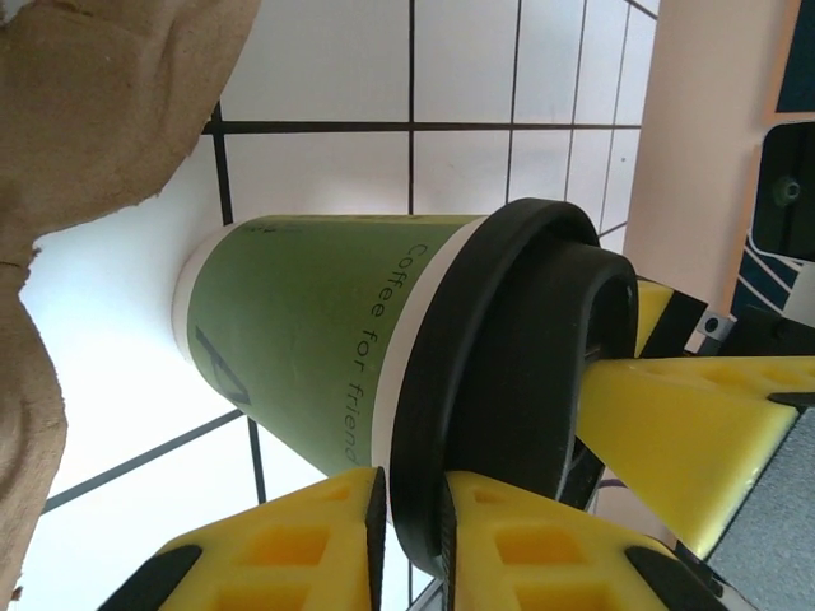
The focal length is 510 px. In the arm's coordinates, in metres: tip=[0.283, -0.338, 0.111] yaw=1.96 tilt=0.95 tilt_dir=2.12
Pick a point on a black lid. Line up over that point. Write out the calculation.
Black lid: at (510, 382)
Spot straight below the gripper: (310, 442)
Error right in the image ≈ 0.010 m
Error up in the image ≈ 0.023 m
Image right, in the arm's axes = (cos(yaw), sin(yaw)) = (cos(1.96), sin(1.96)) = (-0.379, 0.925)
Image up, in the arm's axes = (-sin(yaw), cos(yaw)) = (-0.925, -0.379)
Move = error right × image right + error up × image up = 0.010 × (-0.379, 0.925) + 0.023 × (-0.925, -0.379) = (-0.025, 0.001) m
Target = tip + move = (0.283, -0.338) + (-0.025, 0.001) = (0.258, -0.337) m
Distance to move = √((-0.025)² + 0.001²) = 0.025 m
Lined up before moving (within 0.02 m)? 0.025 ≥ 0.02, so no
